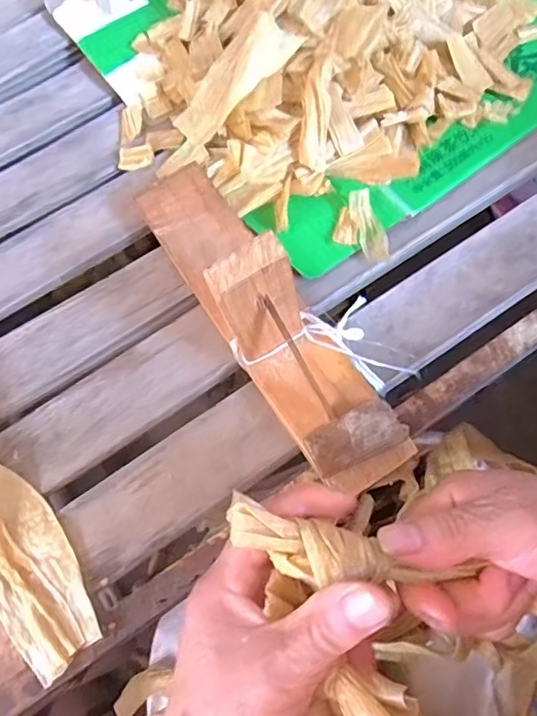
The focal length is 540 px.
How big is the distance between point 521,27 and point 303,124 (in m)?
0.235

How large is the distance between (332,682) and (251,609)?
0.135 ft

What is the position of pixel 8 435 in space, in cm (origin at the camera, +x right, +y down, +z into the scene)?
(-18.3, 5.5, 38.4)

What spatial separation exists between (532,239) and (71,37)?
0.447 m

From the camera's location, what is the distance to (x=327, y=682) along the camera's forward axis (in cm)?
21.5

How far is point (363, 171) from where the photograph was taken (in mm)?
422

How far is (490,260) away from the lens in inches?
15.94

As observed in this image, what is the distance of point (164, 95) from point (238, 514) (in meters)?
0.399

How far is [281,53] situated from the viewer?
1.363 ft

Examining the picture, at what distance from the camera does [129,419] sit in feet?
1.249

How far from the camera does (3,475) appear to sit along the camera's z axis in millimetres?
361

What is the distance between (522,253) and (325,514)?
0.893ft

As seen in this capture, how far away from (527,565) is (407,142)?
0.334 meters

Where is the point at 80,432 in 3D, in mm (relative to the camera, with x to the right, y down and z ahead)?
(-132, 52, 381)

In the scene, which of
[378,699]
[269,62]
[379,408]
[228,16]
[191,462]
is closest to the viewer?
[378,699]

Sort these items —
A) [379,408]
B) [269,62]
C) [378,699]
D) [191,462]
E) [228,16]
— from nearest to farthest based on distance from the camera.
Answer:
[378,699] → [379,408] → [191,462] → [269,62] → [228,16]

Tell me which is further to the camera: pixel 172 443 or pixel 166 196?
pixel 166 196

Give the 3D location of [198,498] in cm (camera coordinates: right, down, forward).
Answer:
(-4.6, 9.3, 35.7)

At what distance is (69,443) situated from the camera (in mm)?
379

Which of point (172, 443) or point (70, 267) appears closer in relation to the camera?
point (172, 443)

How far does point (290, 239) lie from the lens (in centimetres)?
40.9

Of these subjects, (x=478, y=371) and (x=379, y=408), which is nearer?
(x=379, y=408)

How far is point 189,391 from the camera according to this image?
0.383 meters
